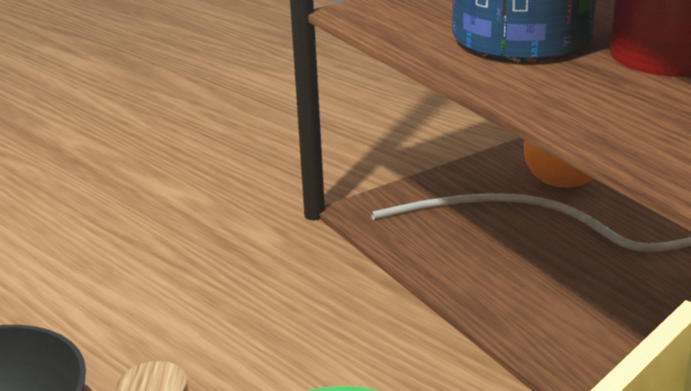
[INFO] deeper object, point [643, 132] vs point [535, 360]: Point [535, 360]
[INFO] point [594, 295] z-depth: 689mm
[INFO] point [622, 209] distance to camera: 781mm
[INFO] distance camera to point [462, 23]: 636mm
